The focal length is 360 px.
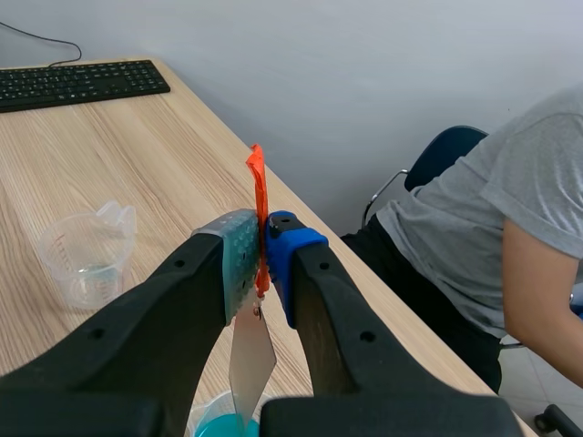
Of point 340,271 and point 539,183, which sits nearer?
point 340,271

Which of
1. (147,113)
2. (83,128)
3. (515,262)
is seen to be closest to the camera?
(515,262)

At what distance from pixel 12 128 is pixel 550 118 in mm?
871

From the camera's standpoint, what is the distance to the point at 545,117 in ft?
1.814

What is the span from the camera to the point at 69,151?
0.591 metres

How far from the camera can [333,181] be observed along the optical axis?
3.639ft

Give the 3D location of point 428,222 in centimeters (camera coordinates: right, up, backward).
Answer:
(28.0, -1.3, -75.8)

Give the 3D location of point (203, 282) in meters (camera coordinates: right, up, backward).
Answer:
(-0.023, -0.017, -0.090)

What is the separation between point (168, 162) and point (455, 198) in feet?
1.863

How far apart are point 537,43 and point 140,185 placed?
897mm

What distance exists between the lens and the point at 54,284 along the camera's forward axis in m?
0.436

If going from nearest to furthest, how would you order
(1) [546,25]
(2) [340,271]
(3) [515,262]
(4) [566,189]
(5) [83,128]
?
(2) [340,271] → (4) [566,189] → (3) [515,262] → (5) [83,128] → (1) [546,25]

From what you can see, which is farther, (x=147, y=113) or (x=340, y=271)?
(x=147, y=113)

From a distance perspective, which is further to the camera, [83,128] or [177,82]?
[177,82]

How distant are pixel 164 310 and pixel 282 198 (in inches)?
22.43

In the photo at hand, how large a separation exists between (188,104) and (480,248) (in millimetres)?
668

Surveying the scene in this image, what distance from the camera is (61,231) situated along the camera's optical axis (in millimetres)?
403

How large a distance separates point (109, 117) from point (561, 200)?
77.6 cm

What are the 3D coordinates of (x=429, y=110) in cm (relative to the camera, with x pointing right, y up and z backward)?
(34.5, 27.7, -92.6)

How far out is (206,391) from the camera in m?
0.398

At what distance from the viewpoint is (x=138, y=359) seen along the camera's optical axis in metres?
0.066

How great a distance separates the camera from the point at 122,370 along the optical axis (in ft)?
0.200

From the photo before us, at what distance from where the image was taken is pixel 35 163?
556mm
